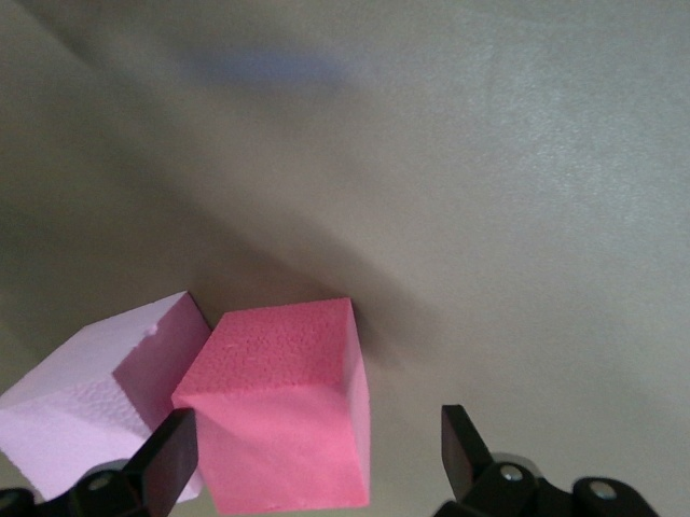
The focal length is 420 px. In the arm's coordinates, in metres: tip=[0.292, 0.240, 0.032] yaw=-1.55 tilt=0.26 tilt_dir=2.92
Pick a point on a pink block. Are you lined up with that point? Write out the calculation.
Pink block: pixel (274, 387)
Spot straight below the gripper: (319, 411)
Gap right in the picture ≈ -0.013 m
Gap up in the picture ≈ 0.023 m
Picture right, in the arm's axes = (cos(yaw), sin(yaw)) = (cos(-1.55), sin(-1.55)) = (0.021, -1.000)
Picture up, in the arm's axes = (-sin(yaw), cos(yaw)) = (1.000, 0.021)
Move = gap right * picture right + gap up * picture up = -0.013 * (0.021, -1.000) + 0.023 * (1.000, 0.021) = (0.023, 0.013) m
New position = tip + move = (0.292, 0.240) + (0.023, 0.013) = (0.315, 0.253) m
Distance to move = sqrt(0.023^2 + 0.013^2) = 0.026 m
Lined up (within 0.02 m)? 0.026 >= 0.02, so no
